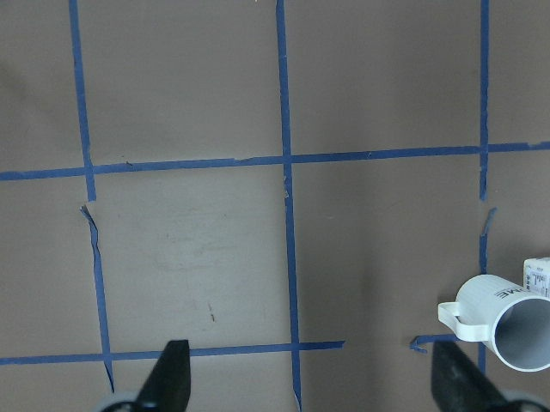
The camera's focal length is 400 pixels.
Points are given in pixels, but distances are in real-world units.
How far from the point at (129, 263) is the point at (83, 160)?
Answer: approximately 13.5 centimetres
What is the depth value of the point at (461, 347)?
Answer: approximately 51.1 centimetres
I'd like the distance from the camera to the point at (467, 79).
Answer: approximately 47.5 centimetres
How much is the distance from the point at (223, 167) to the point at (461, 347)?
Answer: approximately 37.8 centimetres
Give the depth of the point at (215, 30) relative to the camera.
Answer: approximately 46.5 centimetres
